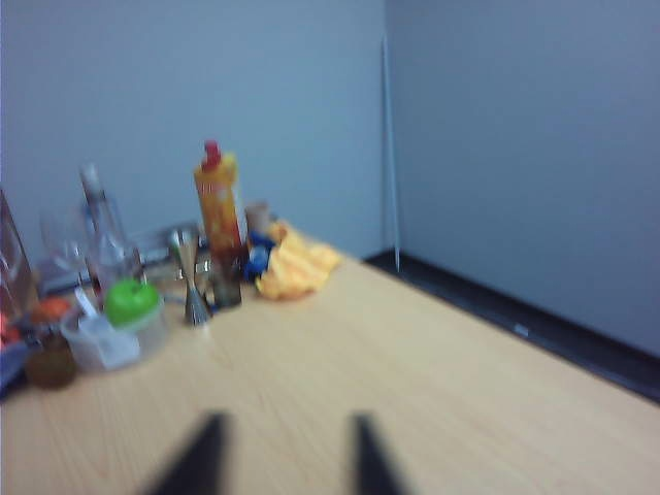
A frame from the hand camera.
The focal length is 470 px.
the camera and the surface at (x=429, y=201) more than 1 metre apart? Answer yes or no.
Yes.
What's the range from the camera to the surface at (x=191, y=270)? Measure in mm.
874
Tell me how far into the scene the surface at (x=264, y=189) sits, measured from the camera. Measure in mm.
2110
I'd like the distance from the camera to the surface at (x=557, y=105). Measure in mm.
1721
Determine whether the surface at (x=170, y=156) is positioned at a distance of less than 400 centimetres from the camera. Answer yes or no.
Yes.
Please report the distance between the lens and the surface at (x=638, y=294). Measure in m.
1.715
